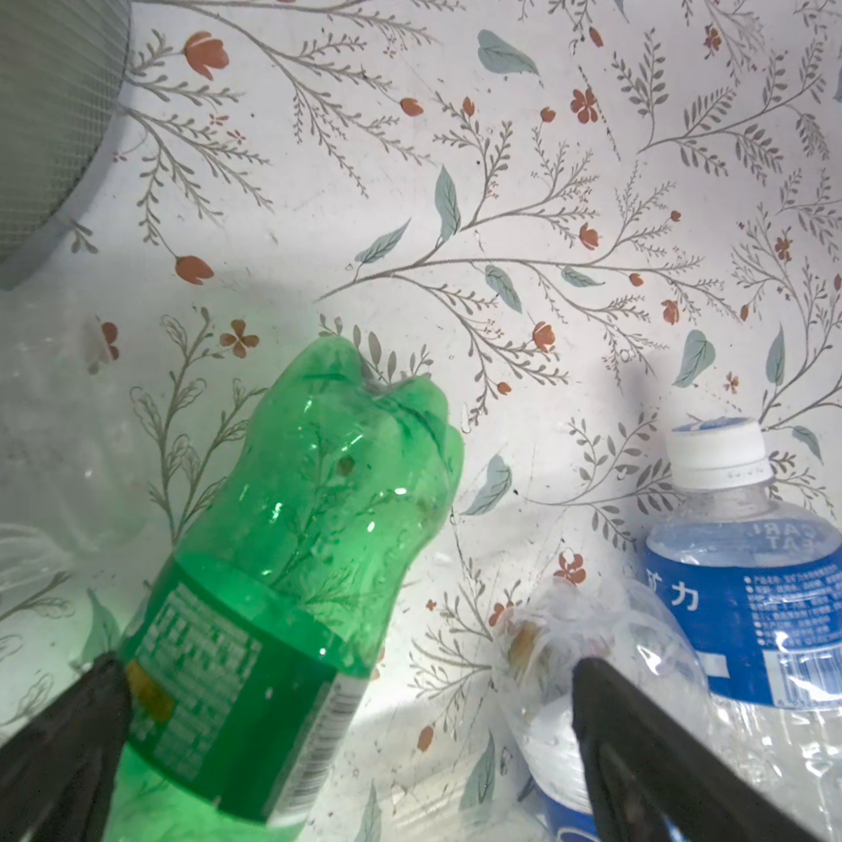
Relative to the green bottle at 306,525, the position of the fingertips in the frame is lower.
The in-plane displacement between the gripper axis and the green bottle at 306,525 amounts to 0.5 inches to the left and 0.7 inches up.
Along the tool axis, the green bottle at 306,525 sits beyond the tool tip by 1.0 inches.
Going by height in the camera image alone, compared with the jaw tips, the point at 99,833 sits lower.
